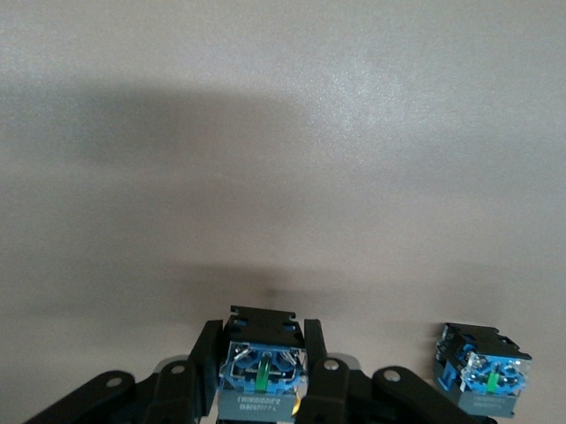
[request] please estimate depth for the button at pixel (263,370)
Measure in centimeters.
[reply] 13.9
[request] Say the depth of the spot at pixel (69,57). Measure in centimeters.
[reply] 14.6
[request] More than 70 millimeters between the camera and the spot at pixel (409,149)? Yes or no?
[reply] yes
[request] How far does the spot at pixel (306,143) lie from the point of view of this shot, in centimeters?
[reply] 16.3
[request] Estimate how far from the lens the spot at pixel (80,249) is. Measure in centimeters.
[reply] 17.0
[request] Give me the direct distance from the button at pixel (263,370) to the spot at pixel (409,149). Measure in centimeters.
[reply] 12.2
